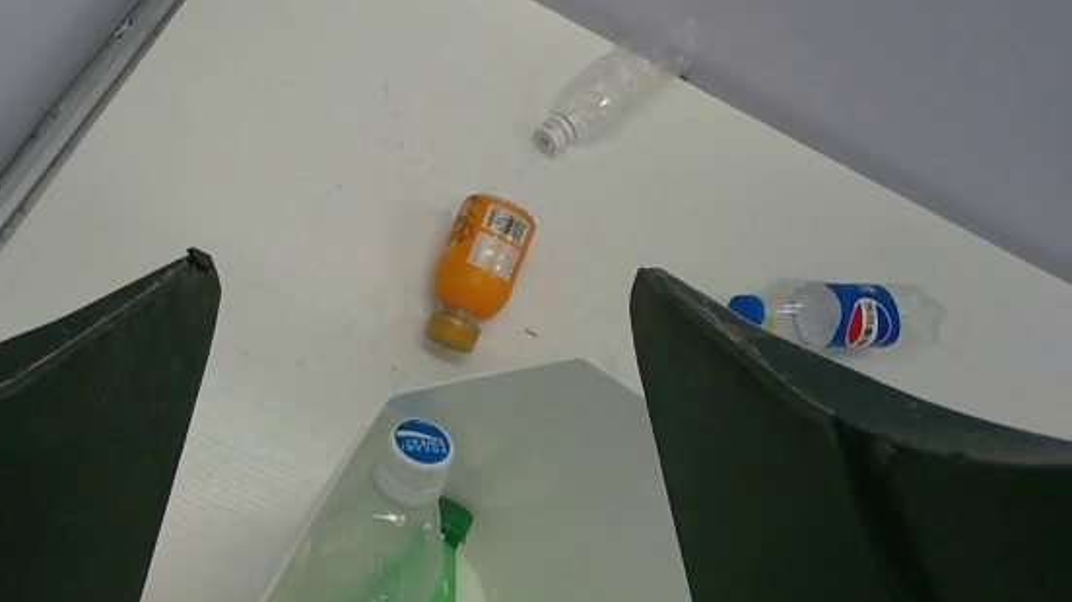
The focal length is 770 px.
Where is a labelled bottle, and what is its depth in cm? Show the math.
Position in the image: (820, 315)
Endpoints: (835, 349), (837, 283)
Size in pixels = √((837 - 835)² + (349 - 283)²) = 66 px
Actual size ≈ 6.0 cm
Distance from the camera = focal length × actual size / size in pixels = 770 × 6.0 / 66 = 70.0 cm
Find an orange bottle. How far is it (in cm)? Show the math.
Position in the image: (492, 234)
Endpoints: (447, 346), (505, 200)
Size in pixels = √((505 - 447)² + (346 - 200)²) = 157 px
Actual size ≈ 12.1 cm
Distance from the camera = focal length × actual size / size in pixels = 770 × 12.1 / 157 = 59.3 cm
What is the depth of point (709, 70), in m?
0.83
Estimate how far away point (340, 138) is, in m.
0.66
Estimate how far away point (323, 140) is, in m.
0.65
